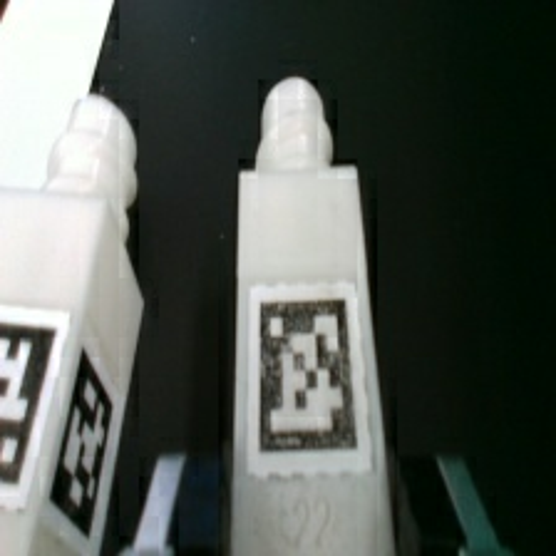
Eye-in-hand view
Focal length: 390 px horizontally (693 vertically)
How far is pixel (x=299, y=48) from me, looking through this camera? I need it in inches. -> Around 6.3 inches.
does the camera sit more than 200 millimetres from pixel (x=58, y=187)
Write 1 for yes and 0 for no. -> 0
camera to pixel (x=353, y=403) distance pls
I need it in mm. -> Looks like 74 millimetres.
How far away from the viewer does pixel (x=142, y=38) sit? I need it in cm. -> 16.2 centimetres or so.
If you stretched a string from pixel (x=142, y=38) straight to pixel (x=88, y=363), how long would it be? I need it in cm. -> The distance is about 9.8 centimetres.
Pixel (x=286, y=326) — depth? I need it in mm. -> The depth is 79 millimetres.
